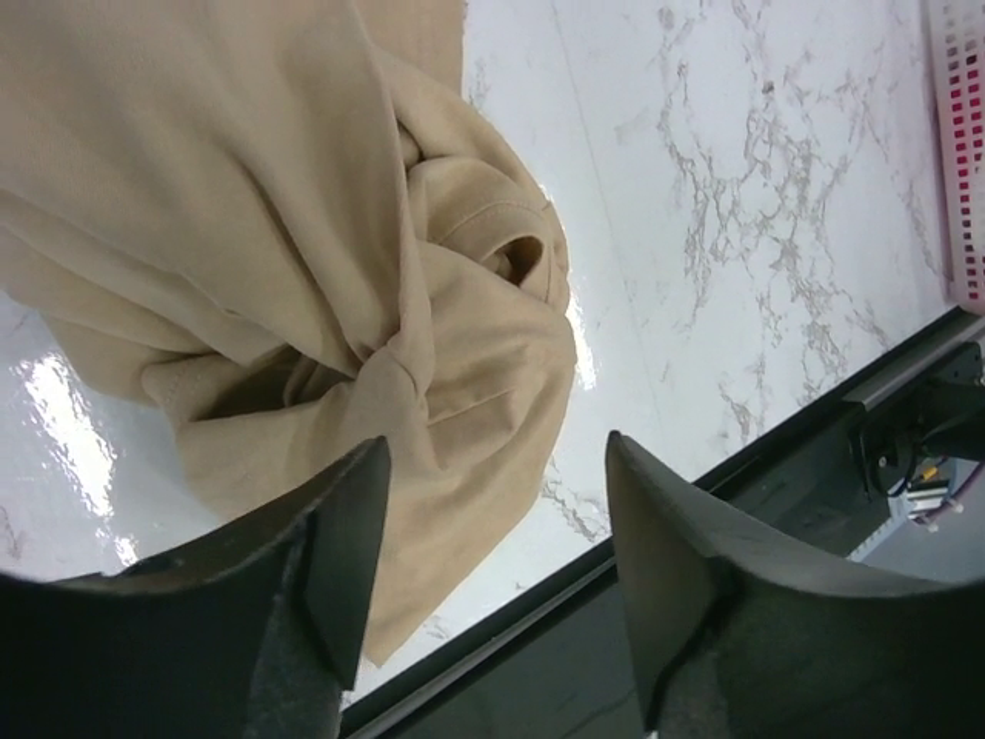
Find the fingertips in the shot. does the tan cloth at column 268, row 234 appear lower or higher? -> higher
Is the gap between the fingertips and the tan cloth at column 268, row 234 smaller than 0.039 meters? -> no
